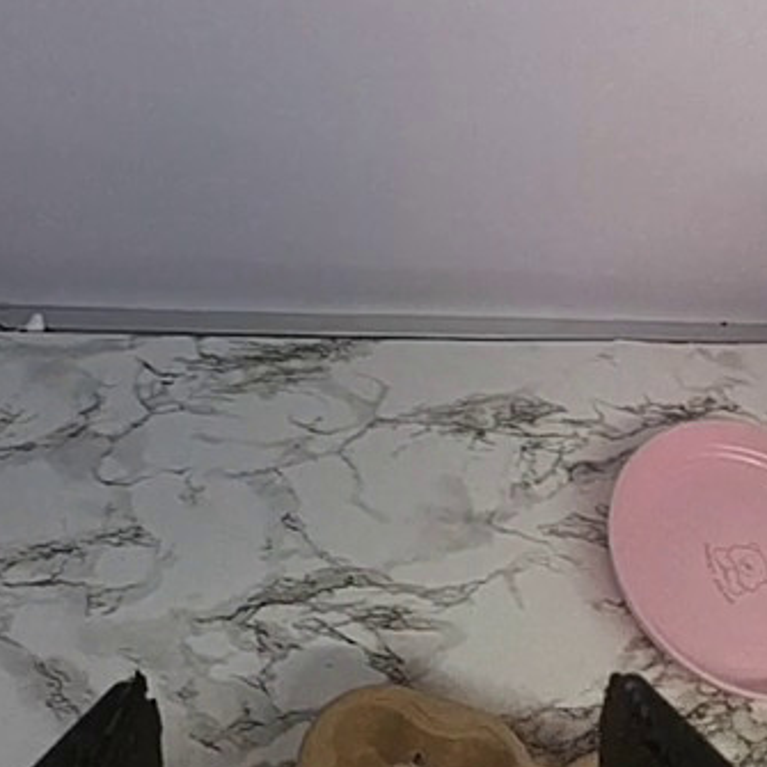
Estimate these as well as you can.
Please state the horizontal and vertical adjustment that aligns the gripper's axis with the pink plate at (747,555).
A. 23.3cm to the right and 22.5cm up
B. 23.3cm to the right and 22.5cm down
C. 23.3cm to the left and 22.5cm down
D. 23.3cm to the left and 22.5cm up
B
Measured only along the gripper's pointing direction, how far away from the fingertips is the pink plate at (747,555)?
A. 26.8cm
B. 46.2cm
A
